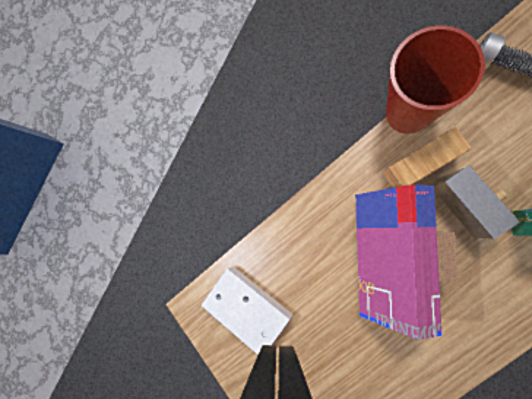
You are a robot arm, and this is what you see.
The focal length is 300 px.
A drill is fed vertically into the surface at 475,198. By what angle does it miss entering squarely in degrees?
0

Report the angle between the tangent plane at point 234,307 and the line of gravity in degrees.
89

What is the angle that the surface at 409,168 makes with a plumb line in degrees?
90

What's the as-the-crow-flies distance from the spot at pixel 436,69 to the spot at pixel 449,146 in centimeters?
7.4

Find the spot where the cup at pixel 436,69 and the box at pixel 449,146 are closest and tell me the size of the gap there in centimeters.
1.5

